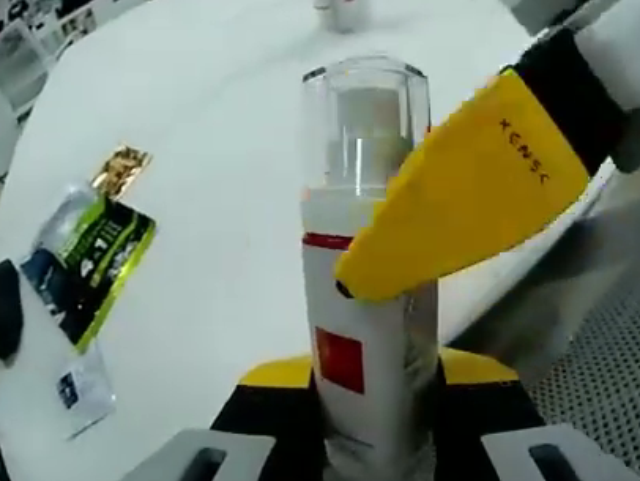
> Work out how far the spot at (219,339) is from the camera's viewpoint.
18 centimetres
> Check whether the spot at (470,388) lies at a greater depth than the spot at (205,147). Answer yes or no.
no
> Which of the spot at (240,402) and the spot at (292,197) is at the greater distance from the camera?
the spot at (292,197)
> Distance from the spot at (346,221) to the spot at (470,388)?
6 centimetres
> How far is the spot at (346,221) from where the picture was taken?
7 centimetres
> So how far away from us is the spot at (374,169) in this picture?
7 centimetres
